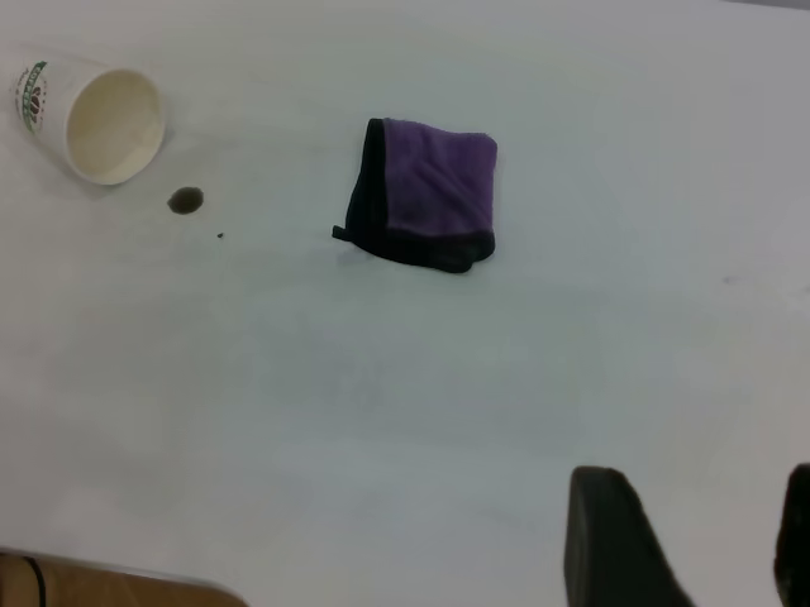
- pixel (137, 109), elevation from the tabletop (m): 0.029
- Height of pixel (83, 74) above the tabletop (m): 0.081
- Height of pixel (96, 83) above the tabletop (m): 0.074
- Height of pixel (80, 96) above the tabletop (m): 0.078
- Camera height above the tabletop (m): 0.469
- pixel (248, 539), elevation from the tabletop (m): 0.000
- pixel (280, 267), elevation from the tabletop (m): 0.000
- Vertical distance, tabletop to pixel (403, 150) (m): 0.016
